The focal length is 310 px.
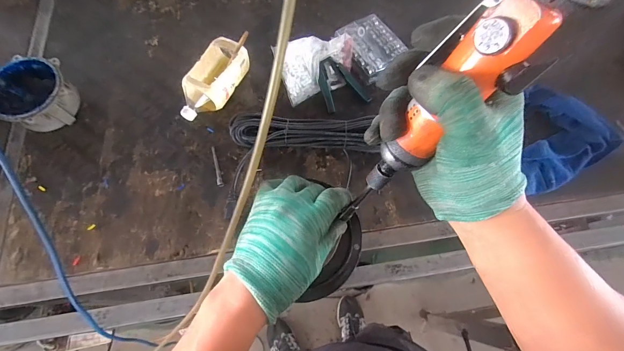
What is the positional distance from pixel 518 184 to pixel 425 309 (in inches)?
50.07

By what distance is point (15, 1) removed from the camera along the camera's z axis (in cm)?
86.8

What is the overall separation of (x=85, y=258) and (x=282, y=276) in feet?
1.765

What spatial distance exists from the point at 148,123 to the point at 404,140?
667 mm

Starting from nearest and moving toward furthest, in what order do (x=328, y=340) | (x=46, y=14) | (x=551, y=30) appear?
(x=551, y=30)
(x=46, y=14)
(x=328, y=340)

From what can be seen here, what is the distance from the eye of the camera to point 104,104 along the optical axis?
2.420 feet

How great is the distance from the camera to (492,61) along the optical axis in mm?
177

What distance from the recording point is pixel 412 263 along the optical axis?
616 millimetres

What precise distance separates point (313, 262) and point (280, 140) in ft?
1.392

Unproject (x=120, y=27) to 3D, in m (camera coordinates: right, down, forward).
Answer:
(-0.518, -0.399, 0.824)

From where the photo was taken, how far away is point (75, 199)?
0.643 metres

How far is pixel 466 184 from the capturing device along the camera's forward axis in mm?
203

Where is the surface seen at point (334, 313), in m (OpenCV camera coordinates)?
(0.098, 0.594, 1.312)

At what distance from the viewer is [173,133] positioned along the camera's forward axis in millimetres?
711

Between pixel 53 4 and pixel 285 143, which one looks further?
pixel 53 4

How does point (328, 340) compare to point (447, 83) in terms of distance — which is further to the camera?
point (328, 340)

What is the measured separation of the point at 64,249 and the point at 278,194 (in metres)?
0.551

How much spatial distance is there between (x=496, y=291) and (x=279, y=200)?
0.671ft

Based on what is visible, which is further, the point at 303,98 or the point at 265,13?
the point at 265,13

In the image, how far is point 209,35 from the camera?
0.827 m

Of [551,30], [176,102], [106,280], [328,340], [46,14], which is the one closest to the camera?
[551,30]

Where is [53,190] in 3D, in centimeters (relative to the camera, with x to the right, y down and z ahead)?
(-54.7, 3.1, 64.6)

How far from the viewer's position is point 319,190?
1.024 feet
